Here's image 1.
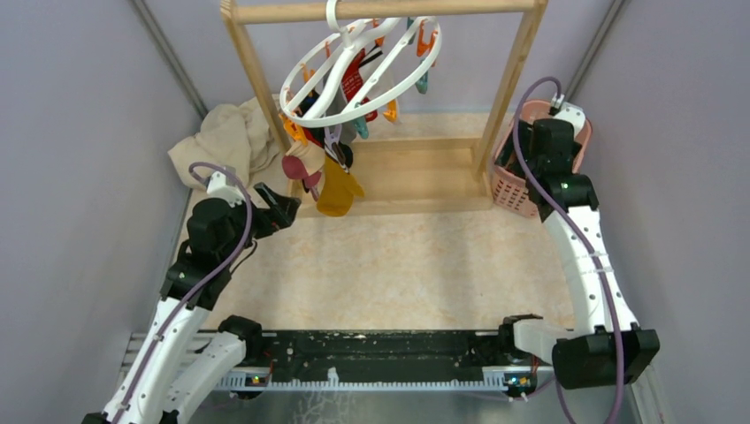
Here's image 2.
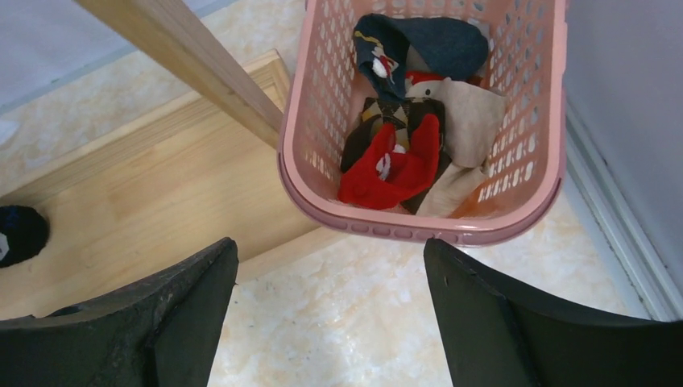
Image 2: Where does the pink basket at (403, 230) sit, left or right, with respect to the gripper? Right.
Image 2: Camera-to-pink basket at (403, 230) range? About 23.7 centimeters.
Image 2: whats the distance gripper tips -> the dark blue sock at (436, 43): About 29.9 centimeters.
